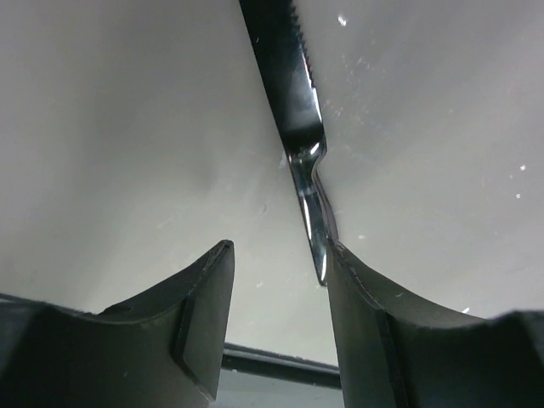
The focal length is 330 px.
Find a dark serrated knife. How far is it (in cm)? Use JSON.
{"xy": [270, 19], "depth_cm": 11.9}
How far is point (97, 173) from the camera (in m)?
0.154
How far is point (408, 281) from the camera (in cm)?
23.5
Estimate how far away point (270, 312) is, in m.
0.244
